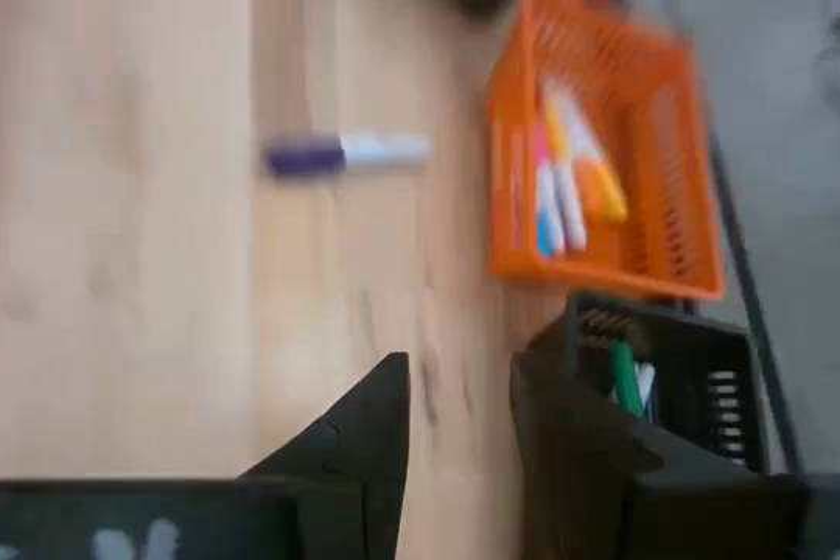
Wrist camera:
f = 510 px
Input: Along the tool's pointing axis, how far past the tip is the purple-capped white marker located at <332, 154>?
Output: 157 mm.
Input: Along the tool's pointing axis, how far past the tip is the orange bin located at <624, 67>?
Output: 225 mm.
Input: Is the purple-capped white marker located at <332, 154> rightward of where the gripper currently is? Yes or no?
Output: No.
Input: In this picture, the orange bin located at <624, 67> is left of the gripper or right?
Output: Right.
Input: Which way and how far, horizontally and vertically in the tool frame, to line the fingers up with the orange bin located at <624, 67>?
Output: 114 mm to the right, 70 mm up.
